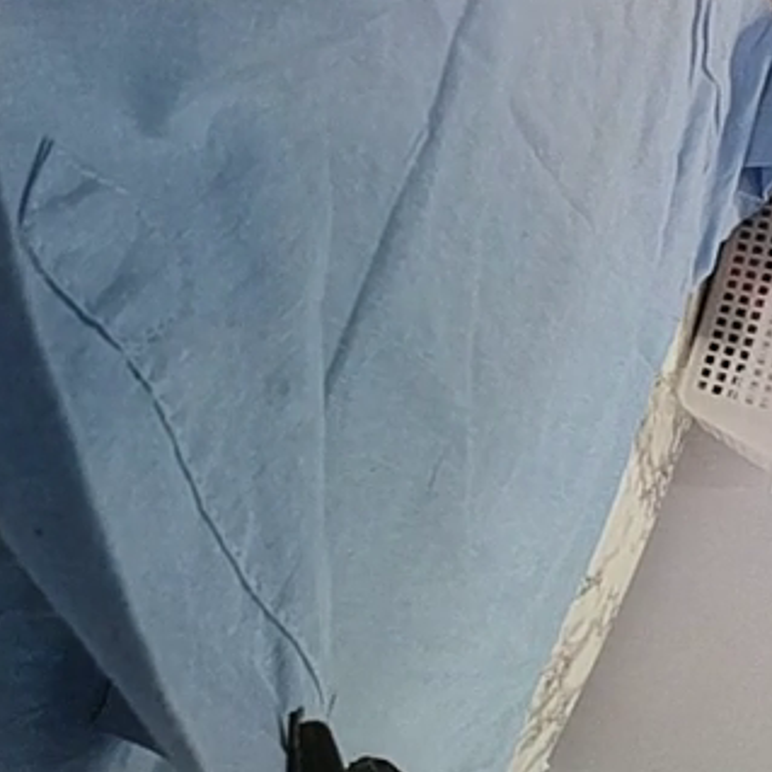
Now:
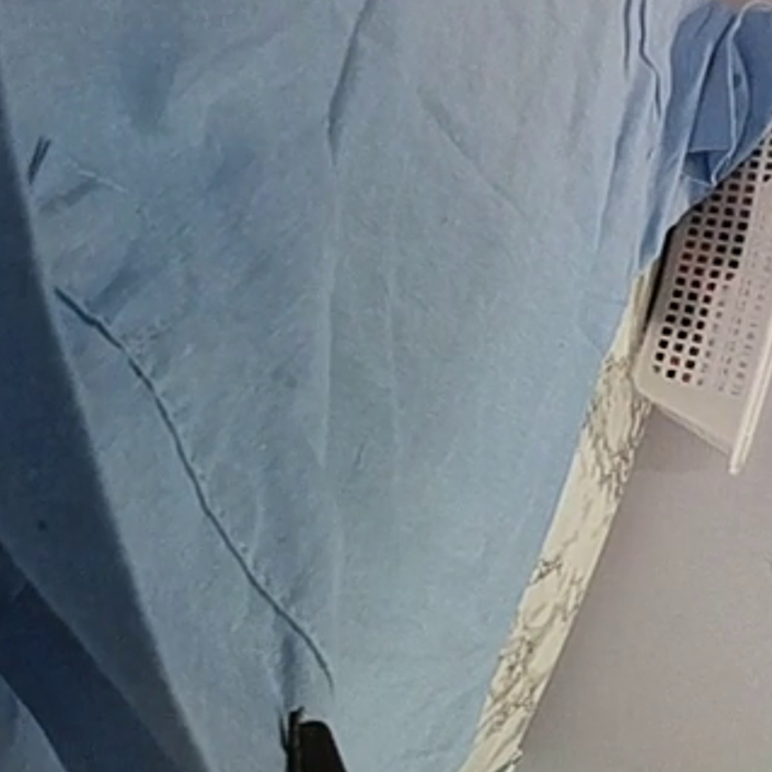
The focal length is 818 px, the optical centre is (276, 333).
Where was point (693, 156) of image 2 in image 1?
[748, 171]
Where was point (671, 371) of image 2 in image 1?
[717, 387]
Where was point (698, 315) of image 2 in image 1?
[746, 332]
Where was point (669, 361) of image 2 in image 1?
[715, 377]
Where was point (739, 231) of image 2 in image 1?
out of view
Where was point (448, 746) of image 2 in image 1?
[488, 763]
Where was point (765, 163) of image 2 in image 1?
out of view
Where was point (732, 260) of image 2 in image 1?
out of view
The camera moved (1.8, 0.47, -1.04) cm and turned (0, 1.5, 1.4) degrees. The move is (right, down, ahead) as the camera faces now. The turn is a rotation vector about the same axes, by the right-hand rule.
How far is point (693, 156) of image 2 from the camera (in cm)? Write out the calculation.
Match in image 1: (748, 171)
Lens distortion: too large to triangulate
Estimated depth ≈ 52.2 cm
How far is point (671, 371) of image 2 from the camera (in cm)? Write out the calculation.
Match in image 1: (717, 387)
Lens distortion: too large to triangulate
Estimated depth ≈ 58.3 cm
